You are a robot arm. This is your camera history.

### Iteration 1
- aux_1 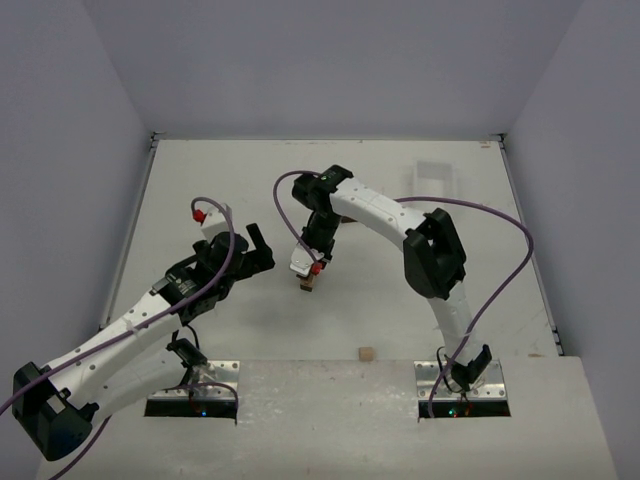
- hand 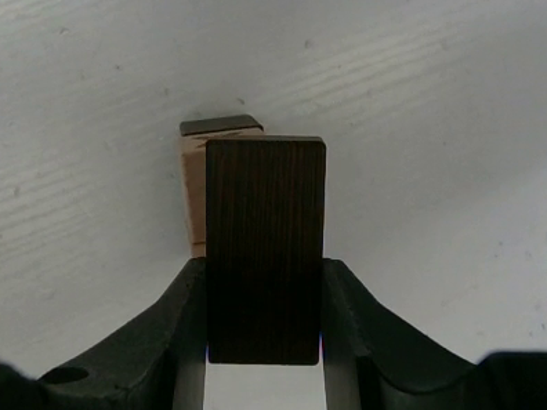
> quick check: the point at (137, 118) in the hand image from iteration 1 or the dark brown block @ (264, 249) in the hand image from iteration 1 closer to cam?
the dark brown block @ (264, 249) in the hand image from iteration 1

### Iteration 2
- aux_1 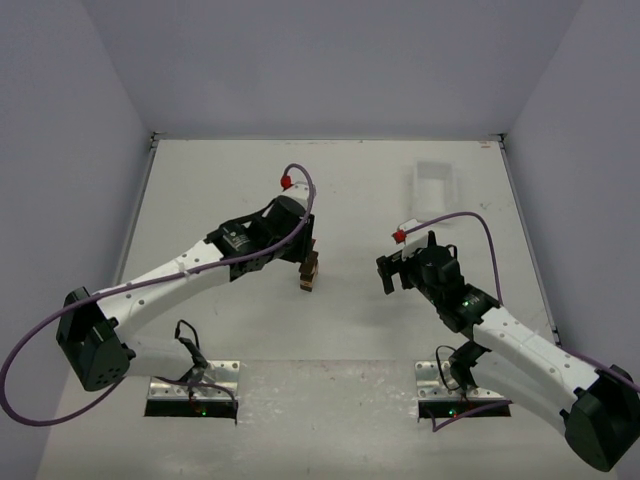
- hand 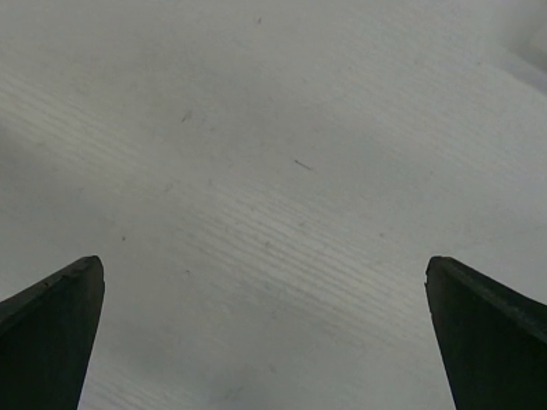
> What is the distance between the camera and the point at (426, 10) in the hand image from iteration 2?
0.292 meters
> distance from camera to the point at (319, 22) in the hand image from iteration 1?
0.214 meters
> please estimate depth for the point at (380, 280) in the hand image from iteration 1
0.252 meters
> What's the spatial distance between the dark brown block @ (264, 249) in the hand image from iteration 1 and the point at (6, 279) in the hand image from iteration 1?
0.137 meters
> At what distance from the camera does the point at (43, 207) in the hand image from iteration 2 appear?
0.249 meters
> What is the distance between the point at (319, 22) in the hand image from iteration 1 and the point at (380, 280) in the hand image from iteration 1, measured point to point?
0.118 meters
